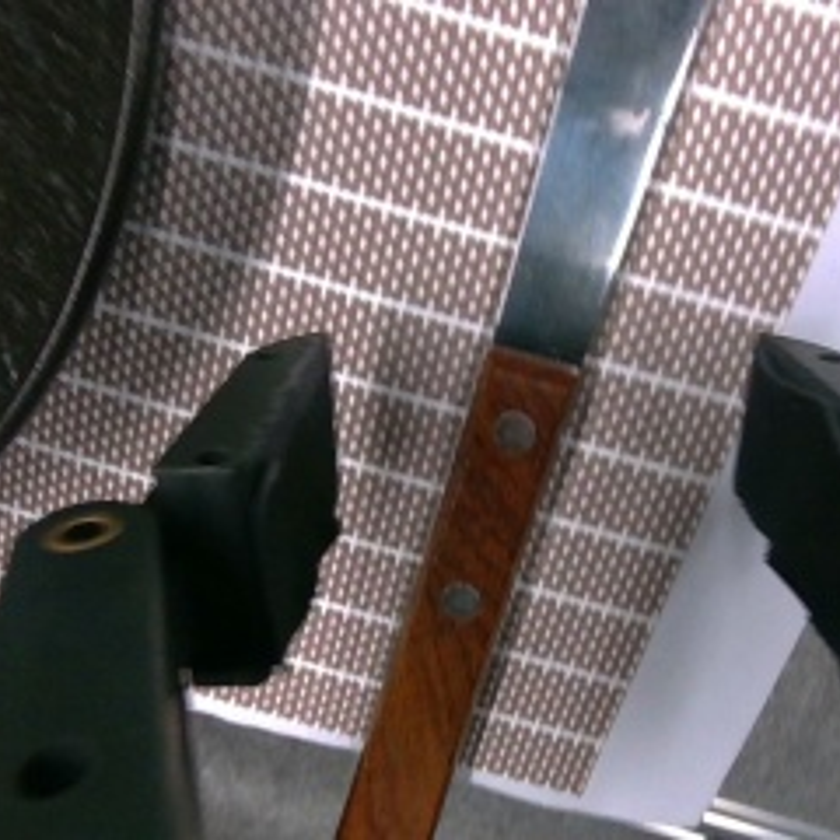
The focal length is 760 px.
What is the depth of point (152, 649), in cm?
5.5
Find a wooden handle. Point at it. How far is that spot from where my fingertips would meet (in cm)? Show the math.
Where the fingertips would meet: pixel (520, 387), depth: about 10.8 cm
Wooden handle: pixel (526, 386), depth: about 11.0 cm
Forward = object depth - fingertip depth = 11.0 - 10.8 = 0.2 cm
Right of the fingertips: about 0.1 cm
Down from the fingertips: about 0.0 cm
Straight-line distance = sqrt(forward^2 + right^2 + down^2) = sqrt(0.2^2 + 0.1^2 + 0.0^2) = 0.2 cm
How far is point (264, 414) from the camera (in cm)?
7.6
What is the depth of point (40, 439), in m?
0.120
